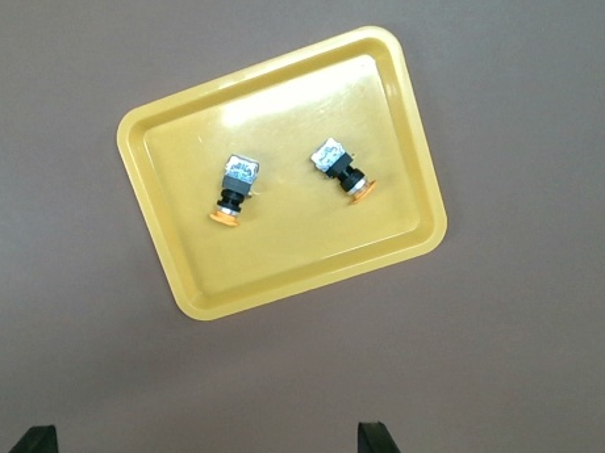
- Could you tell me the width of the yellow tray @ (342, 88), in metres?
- 0.333 metres.
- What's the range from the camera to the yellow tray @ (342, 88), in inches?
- 23.0 inches.
